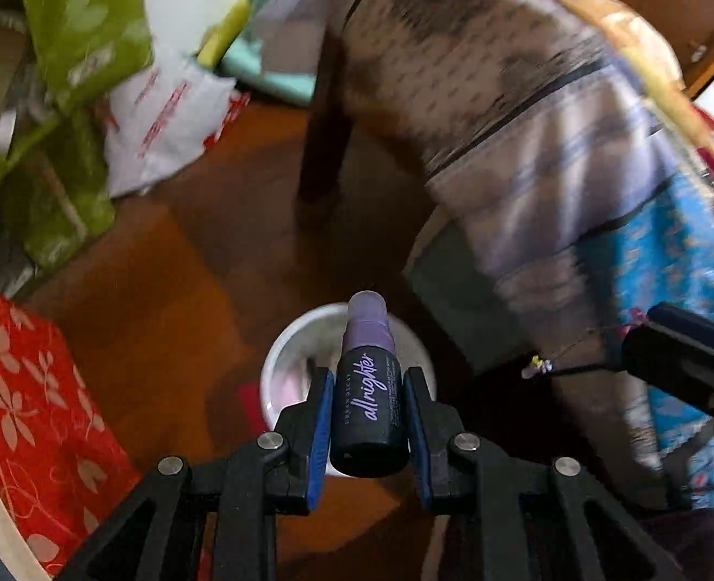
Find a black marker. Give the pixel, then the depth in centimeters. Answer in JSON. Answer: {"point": null, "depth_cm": null}
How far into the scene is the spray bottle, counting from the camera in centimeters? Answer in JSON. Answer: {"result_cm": 9.9}
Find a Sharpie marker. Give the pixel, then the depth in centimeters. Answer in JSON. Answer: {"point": null, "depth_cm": null}
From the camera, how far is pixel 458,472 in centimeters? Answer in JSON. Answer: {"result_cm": 6.9}
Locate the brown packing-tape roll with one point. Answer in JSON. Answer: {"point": null}
